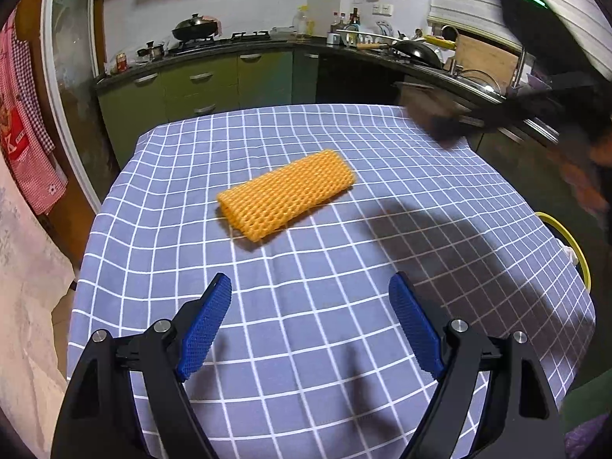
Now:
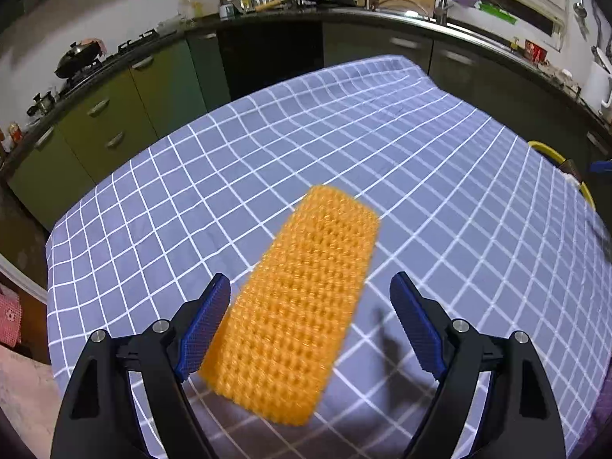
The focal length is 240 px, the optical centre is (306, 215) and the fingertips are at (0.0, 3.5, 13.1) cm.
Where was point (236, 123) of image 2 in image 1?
[303, 117]
